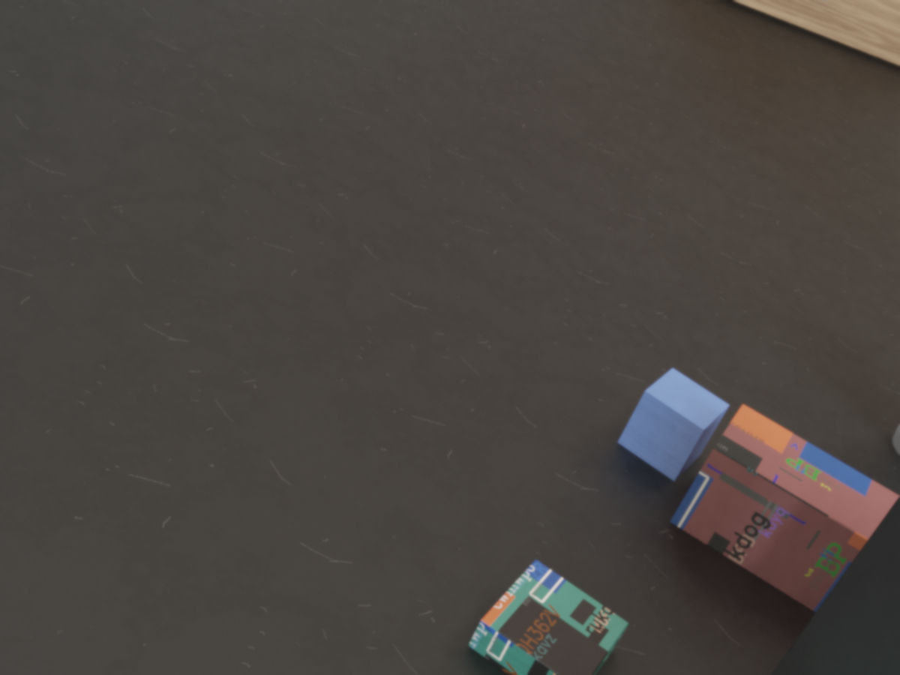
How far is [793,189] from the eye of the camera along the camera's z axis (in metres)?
1.50

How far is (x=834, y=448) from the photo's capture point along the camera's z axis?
103.9 cm

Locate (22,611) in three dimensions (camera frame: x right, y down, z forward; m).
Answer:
(-0.220, 0.141, 0.636)

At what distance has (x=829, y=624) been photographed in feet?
2.16

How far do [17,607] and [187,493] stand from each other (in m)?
0.13

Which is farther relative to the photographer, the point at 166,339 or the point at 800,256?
the point at 800,256

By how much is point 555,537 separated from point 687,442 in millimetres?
144

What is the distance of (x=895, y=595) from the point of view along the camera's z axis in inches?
23.91

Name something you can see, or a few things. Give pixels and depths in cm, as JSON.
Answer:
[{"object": "cube", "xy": [673, 424], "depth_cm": 90.8}]

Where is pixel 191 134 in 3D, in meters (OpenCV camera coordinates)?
(-0.231, -0.182, 1.108)

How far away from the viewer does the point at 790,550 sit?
843mm

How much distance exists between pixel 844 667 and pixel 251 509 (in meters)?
0.35

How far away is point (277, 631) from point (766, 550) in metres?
0.36

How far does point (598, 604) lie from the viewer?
750mm

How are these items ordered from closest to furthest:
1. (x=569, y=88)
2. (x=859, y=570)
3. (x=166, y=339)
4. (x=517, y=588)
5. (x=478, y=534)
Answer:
(x=859, y=570) < (x=517, y=588) < (x=478, y=534) < (x=166, y=339) < (x=569, y=88)

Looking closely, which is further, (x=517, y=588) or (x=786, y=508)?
(x=786, y=508)

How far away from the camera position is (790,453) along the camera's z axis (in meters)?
0.87

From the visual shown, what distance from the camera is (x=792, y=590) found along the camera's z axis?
85.4 centimetres
